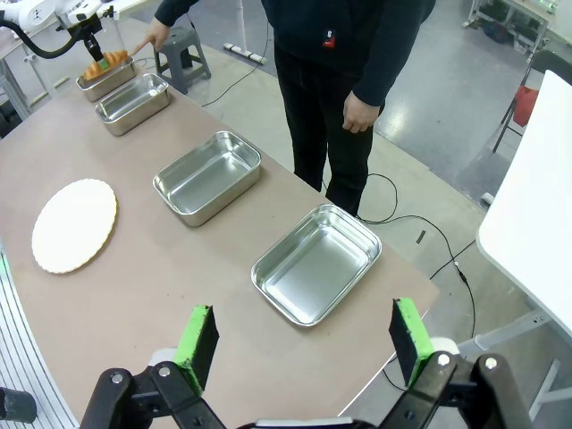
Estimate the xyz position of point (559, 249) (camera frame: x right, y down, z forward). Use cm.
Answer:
(59.1, 6.3, 51.8)

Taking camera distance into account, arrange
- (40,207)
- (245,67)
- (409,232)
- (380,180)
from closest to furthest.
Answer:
(40,207)
(409,232)
(380,180)
(245,67)

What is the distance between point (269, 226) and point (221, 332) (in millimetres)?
198

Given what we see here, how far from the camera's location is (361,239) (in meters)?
0.508

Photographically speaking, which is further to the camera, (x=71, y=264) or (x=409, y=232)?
(x=409, y=232)

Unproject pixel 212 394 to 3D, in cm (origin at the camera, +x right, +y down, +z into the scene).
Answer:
(-10.8, 25.2, 41.5)

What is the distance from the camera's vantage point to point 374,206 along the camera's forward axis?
163.6 centimetres

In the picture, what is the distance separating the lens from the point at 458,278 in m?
1.401

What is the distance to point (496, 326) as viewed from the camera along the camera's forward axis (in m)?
1.245

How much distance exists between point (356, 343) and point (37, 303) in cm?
58.9

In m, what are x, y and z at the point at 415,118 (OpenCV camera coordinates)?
(0.877, -0.699, 2.016)

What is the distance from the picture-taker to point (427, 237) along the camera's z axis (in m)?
1.531

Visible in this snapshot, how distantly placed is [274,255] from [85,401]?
40.4cm

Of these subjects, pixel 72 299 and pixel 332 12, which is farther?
pixel 332 12

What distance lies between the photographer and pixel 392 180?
67.95 inches

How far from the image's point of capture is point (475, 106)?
2098mm

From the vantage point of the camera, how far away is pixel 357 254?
52.3cm

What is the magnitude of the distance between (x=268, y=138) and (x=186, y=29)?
1.046 metres

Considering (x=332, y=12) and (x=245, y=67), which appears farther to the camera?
(x=245, y=67)

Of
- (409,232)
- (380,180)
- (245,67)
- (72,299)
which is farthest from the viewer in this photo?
(245,67)

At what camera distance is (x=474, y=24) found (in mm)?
3022

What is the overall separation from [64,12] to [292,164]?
140.9cm

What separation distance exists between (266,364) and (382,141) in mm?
1728
